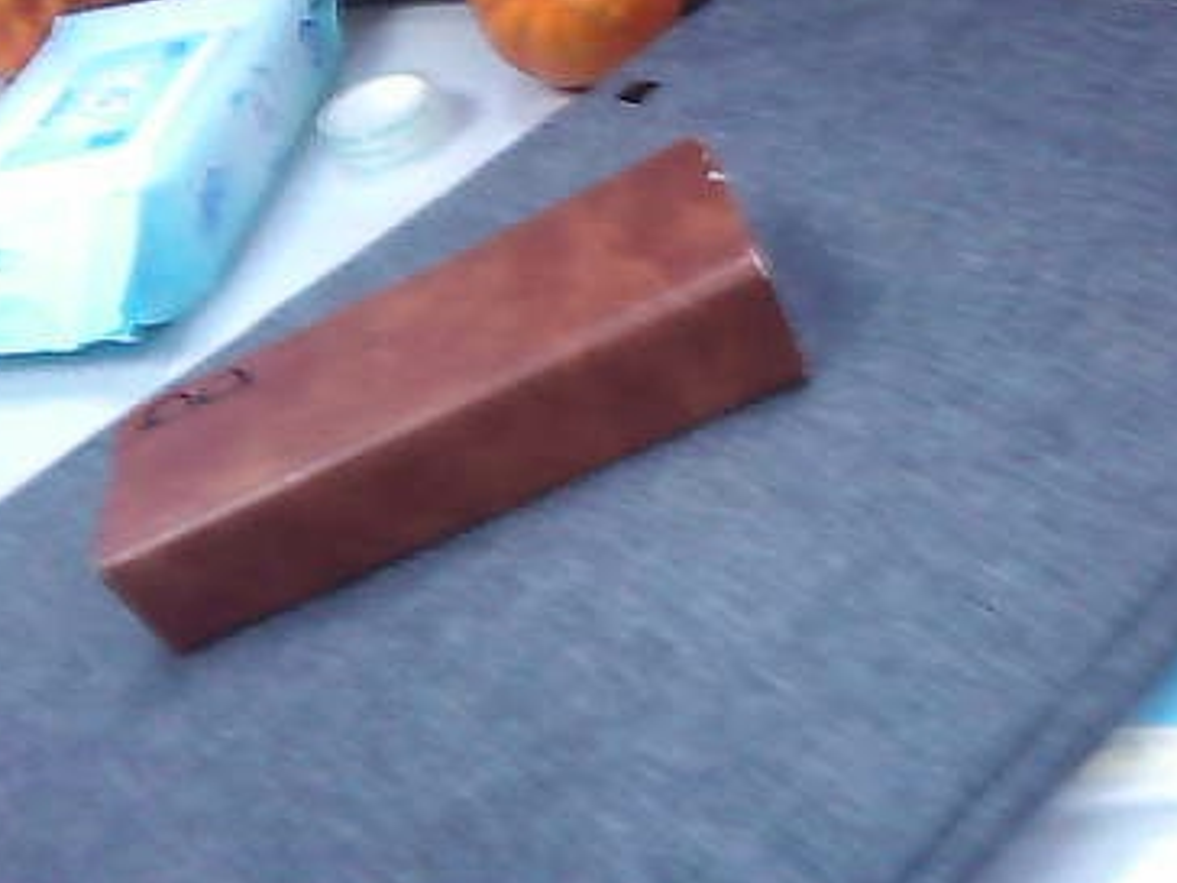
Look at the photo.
The case appears at a camera distance of 319 millimeters.
The estimated length of the case is 160 millimeters.
